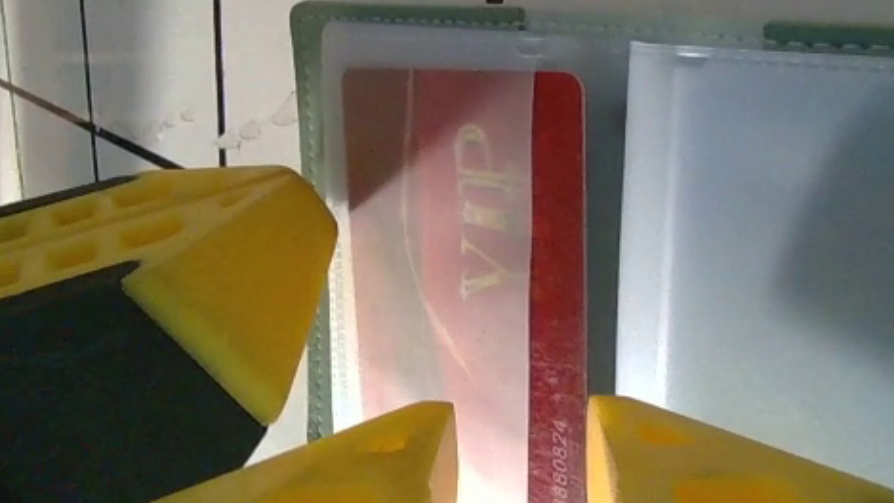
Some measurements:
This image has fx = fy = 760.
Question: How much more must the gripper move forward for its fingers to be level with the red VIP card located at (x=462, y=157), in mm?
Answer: 40

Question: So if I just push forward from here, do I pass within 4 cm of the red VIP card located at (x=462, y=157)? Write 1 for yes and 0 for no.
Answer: 1

